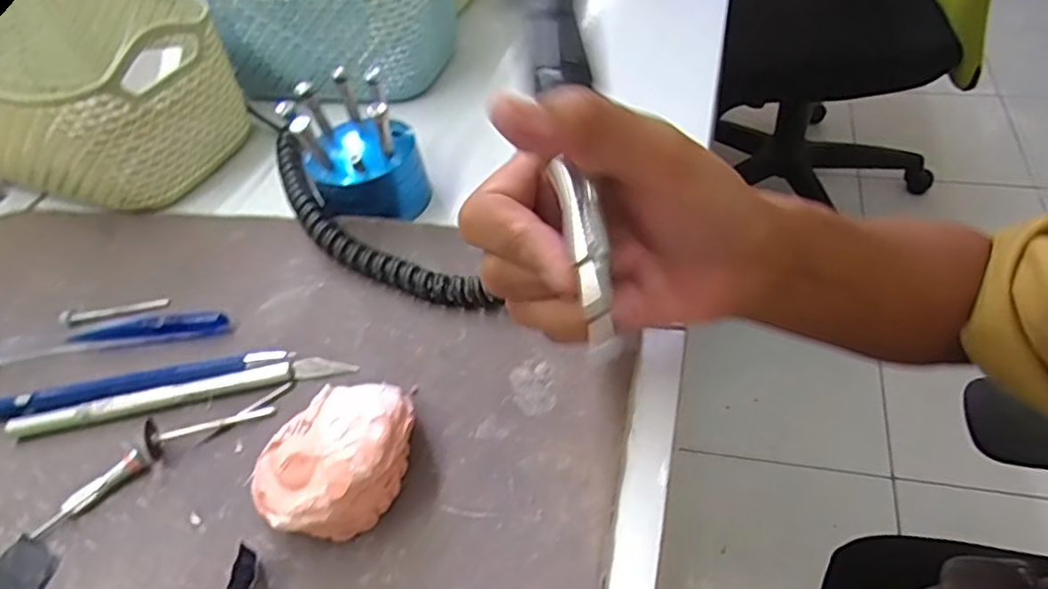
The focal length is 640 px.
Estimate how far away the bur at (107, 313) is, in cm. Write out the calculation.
Opposite edges: (59, 320), (170, 302)
True size across the line of sight ≈ 5.6 cm
Size in the image = √((170 − 59)² + (320 − 302)²) = 112 px
Distance = focal length × true size / size in the image = 640 × 5.6 / 112 = 32.0 cm
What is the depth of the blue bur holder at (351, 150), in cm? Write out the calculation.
Opposite edges: (335, 67), (414, 219)
True size across the line of sight ≈ 9.2 cm
Size in the image = √((414 − 335)² + (219 − 67)²) = 171 px
Distance = focal length × true size / size in the image = 640 × 9.2 / 171 = 34.4 cm
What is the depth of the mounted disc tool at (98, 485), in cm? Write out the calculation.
Opposite edges: (33, 539), (155, 422)
True size across the line of sight ≈ 6.6 cm
Size in the image = √((155 − 33)² + (539 − 422)²) = 169 px
Distance = focal length × true size / size in the image = 640 × 6.6 / 169 = 25.0 cm
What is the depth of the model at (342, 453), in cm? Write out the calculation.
Opposite edges: (253, 467), (408, 467)
True size across the line of sight ≈ 5.8 cm
Size in the image = 408 − 253 = 155 px
Distance = focal length × true size / size in the image = 640 × 5.8 / 155 = 23.9 cm
